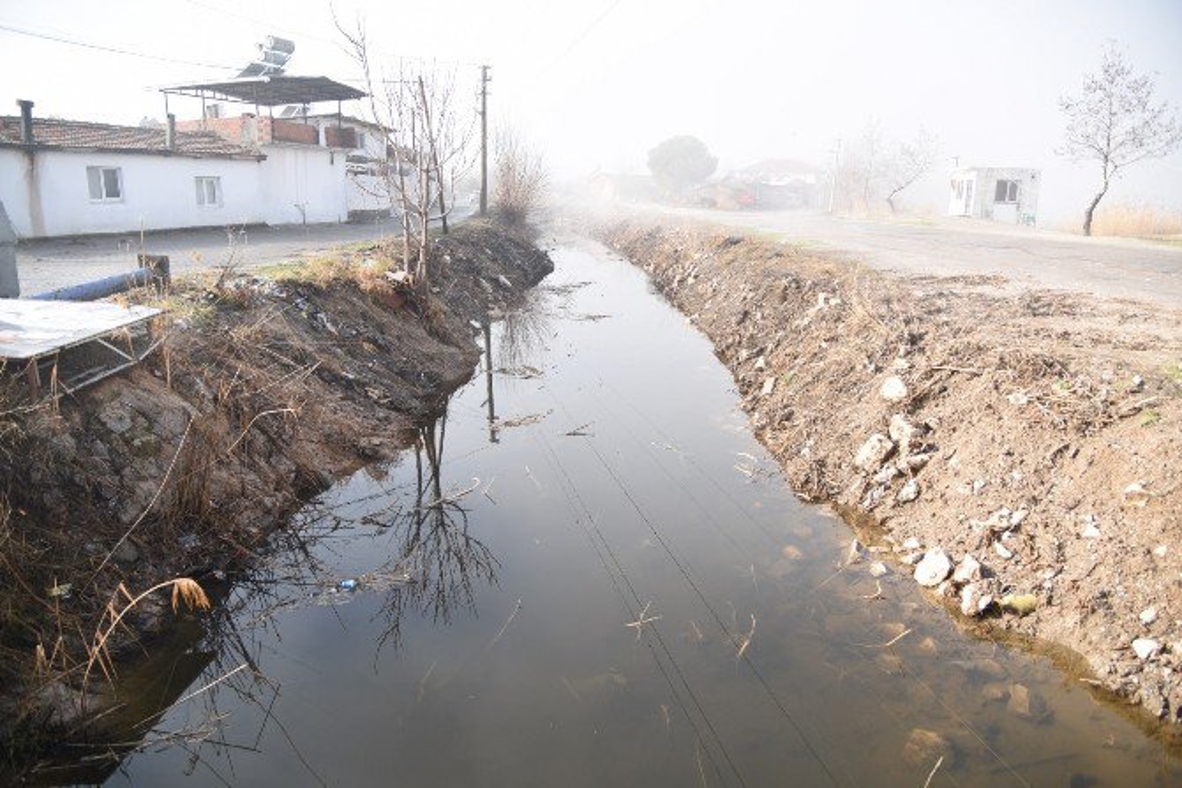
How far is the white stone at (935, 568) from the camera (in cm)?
522.3
